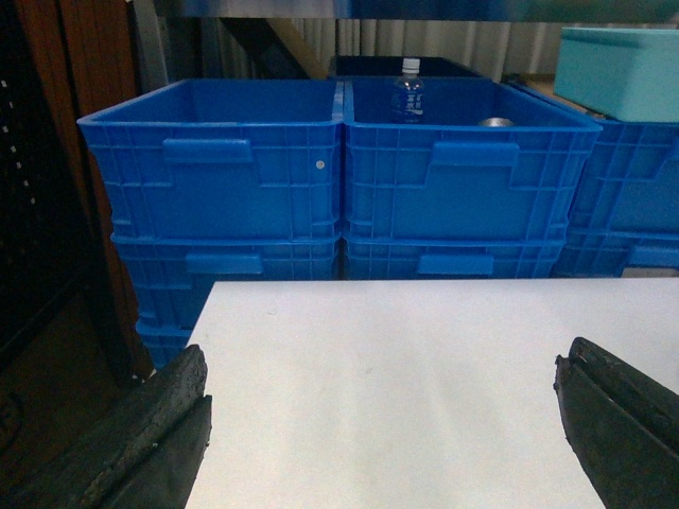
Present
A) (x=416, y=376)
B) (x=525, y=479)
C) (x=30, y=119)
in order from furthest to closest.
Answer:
1. (x=30, y=119)
2. (x=416, y=376)
3. (x=525, y=479)

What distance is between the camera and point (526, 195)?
556 mm

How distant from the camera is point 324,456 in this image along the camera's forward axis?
14.19 inches

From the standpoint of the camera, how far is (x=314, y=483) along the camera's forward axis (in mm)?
339

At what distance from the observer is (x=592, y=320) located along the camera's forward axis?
52.4cm

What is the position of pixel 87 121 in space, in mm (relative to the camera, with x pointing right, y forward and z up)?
(-307, 504, 168)

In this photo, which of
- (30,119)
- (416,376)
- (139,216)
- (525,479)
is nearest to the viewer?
(525,479)

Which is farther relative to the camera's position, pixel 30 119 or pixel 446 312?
pixel 30 119

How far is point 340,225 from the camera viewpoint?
0.592 meters

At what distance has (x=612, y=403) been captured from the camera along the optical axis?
3.33 inches

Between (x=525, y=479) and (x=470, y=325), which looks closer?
(x=525, y=479)

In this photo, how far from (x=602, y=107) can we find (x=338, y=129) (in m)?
0.360

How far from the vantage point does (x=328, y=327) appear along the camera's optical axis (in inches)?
20.11

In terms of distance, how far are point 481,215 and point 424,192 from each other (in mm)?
85

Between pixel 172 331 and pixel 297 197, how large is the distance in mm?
294

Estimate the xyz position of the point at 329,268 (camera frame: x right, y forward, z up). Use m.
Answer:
(-0.027, 0.602, -0.007)

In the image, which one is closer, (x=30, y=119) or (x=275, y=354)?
(x=275, y=354)

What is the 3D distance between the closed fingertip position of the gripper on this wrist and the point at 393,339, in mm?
400

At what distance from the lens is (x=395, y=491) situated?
0.334m

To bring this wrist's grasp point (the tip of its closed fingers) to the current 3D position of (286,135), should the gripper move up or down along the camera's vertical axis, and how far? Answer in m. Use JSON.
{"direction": "up", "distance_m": 0.174}

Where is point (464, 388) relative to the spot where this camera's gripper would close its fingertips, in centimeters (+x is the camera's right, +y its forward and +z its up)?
(10.7, 32.8, -10.2)

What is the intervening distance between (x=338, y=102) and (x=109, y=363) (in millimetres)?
817

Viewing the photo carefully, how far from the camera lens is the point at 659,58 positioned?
1.642 ft

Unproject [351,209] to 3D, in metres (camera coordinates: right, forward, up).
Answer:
(0.004, 0.575, 0.073)

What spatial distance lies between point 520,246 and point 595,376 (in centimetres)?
53.8

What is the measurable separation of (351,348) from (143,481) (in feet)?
1.351

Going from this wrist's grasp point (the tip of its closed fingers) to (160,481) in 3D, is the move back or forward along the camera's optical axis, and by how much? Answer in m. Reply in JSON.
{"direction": "back", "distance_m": 0.021}
